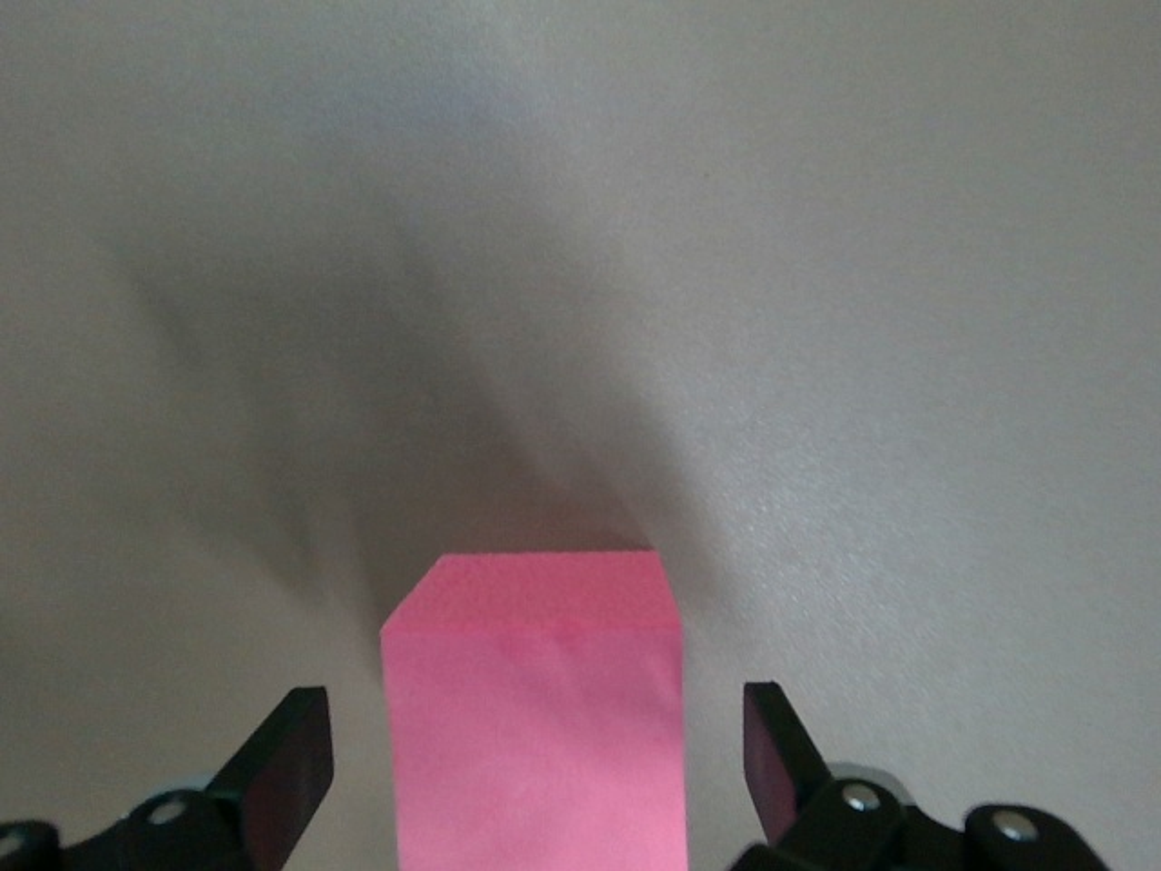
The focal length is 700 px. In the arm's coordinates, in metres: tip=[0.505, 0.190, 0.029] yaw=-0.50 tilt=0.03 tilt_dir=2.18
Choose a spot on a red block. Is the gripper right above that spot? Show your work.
Red block: pixel (537, 710)
Spot straight below the gripper: (538, 693)
Offset right in the image ≈ 0.002 m
Offset up in the image ≈ 0.010 m, ignoring height (the point only appears below the landing spot because of the viewpoint)
Image right, in the arm's axes = (cos(yaw), sin(yaw)) = (cos(-0.50), sin(-0.50)) = (0.878, -0.479)
Image up, in the arm's axes = (-sin(yaw), cos(yaw)) = (0.479, 0.878)
Move = offset right × image right + offset up × image up = 0.002 × (0.878, -0.479) + 0.010 × (0.479, 0.878) = (0.007, 0.008) m
Goal = tip + move = (0.505, 0.190) + (0.007, 0.008) = (0.512, 0.198) m
Length of the move = √(0.007² + 0.008²) = 0.011 m
Lined up (within 0.02 m)? 0.011 < 0.02, so yes
